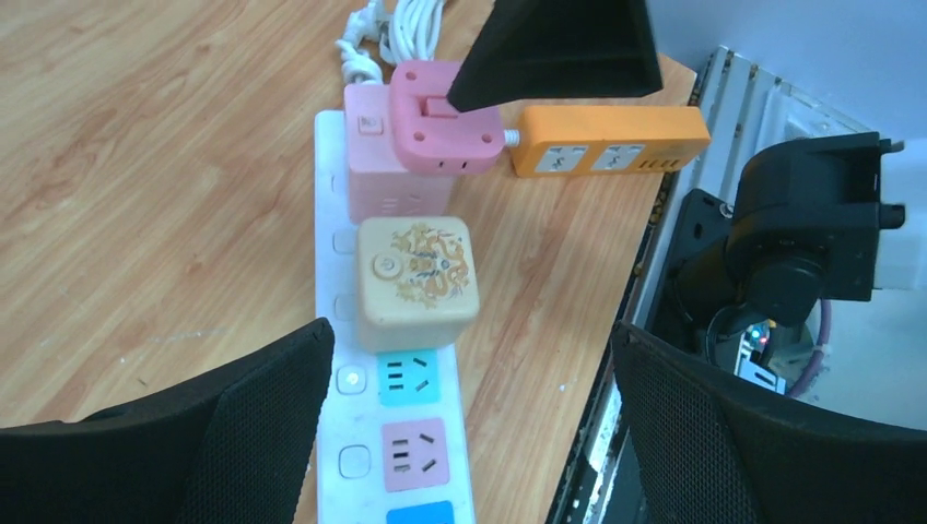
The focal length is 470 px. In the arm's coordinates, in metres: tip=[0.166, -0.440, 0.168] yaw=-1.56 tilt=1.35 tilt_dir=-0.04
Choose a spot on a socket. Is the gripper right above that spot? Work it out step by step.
Socket: pixel (417, 469)
Going straight down, the gripper lands at: (422, 401)
Error right in the image ~ 0.000 m
Error up in the image ~ -0.035 m
Image right, in the arm's axes = (cos(yaw), sin(yaw)) = (cos(-1.56), sin(-1.56)) = (0.011, -1.000)
Image up, in the arm's axes = (-sin(yaw), cos(yaw)) = (1.000, 0.011)
Move = error right * image right + error up * image up = 0.000 * (0.011, -1.000) + (-0.035) * (1.000, 0.011) = (-0.035, 0.000) m
Goal = tip + move = (0.166, -0.440) + (-0.035, 0.000) = (0.131, -0.440) m
Distance to move = sqrt((-0.035)**2 + 0.000**2) = 0.035 m
Lined up (within 0.02 m)? 0.035 >= 0.02, so no
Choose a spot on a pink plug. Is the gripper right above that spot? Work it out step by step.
Pink plug: pixel (448, 141)
Going straight down, the gripper lands at: (422, 401)
Error right in the image ~ -0.004 m
Error up in the image ~ 0.114 m
Image right, in the arm's axes = (cos(yaw), sin(yaw)) = (cos(-1.56), sin(-1.56)) = (0.011, -1.000)
Image up, in the arm's axes = (-sin(yaw), cos(yaw)) = (1.000, 0.011)
Move = error right * image right + error up * image up = -0.004 * (0.011, -1.000) + 0.114 * (1.000, 0.011) = (0.114, 0.005) m
Goal = tip + move = (0.166, -0.440) + (0.114, 0.005) = (0.280, -0.435) m
Distance to move = sqrt(0.114**2 + 0.005**2) = 0.114 m
Lined up (within 0.02 m)? 0.114 >= 0.02, so no
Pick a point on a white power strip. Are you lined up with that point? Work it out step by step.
White power strip: pixel (390, 437)
Going straight down, the gripper lands at: (422, 401)
Error right in the image ~ -0.015 m
Error up in the image ~ -0.020 m
Image right, in the arm's axes = (cos(yaw), sin(yaw)) = (cos(-1.56), sin(-1.56)) = (0.011, -1.000)
Image up, in the arm's axes = (-sin(yaw), cos(yaw)) = (1.000, 0.011)
Move = error right * image right + error up * image up = -0.015 * (0.011, -1.000) + (-0.020) * (1.000, 0.011) = (-0.020, 0.015) m
Goal = tip + move = (0.166, -0.440) + (-0.020, 0.015) = (0.146, -0.425) m
Distance to move = sqrt((-0.020)**2 + 0.015**2) = 0.025 m
Lined up (within 0.02 m)? 0.025 >= 0.02, so no
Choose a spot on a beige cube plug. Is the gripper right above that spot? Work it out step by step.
Beige cube plug: pixel (417, 273)
Going straight down, the gripper lands at: (422, 401)
Error right in the image ~ -0.012 m
Error up in the image ~ 0.047 m
Image right, in the arm's axes = (cos(yaw), sin(yaw)) = (cos(-1.56), sin(-1.56)) = (0.011, -1.000)
Image up, in the arm's axes = (-sin(yaw), cos(yaw)) = (1.000, 0.011)
Move = error right * image right + error up * image up = -0.012 * (0.011, -1.000) + 0.047 * (1.000, 0.011) = (0.047, 0.013) m
Goal = tip + move = (0.166, -0.440) + (0.047, 0.013) = (0.213, -0.427) m
Distance to move = sqrt(0.047**2 + 0.013**2) = 0.049 m
Lined up (within 0.02 m)? 0.049 >= 0.02, so no
